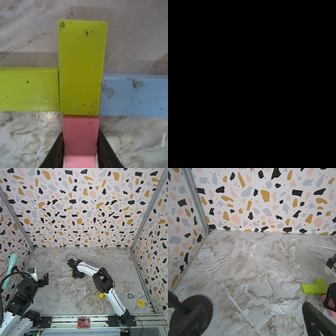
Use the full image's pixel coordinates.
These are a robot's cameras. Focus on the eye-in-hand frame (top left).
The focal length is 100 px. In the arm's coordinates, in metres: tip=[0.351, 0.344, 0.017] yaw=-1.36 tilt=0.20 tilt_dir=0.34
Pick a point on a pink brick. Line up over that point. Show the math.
Pink brick: pixel (80, 135)
Spot straight below the gripper: (82, 136)
Gap right in the image ≈ -0.002 m
Gap up in the image ≈ 0.017 m
Image right, in the arm's axes = (cos(yaw), sin(yaw)) = (cos(-1.36), sin(-1.36)) = (0.209, -0.978)
Image up, in the arm's axes = (-sin(yaw), cos(yaw)) = (0.978, 0.209)
Move = gap right · image right + gap up · image up = -0.002 · (0.209, -0.978) + 0.017 · (0.978, 0.209) = (0.016, 0.006) m
Goal = tip + move = (0.351, 0.344) + (0.016, 0.006) = (0.367, 0.350) m
Length of the move = √(0.016² + 0.006²) = 0.017 m
Already lined up (within 0.02 m)? 0.017 < 0.02, so yes
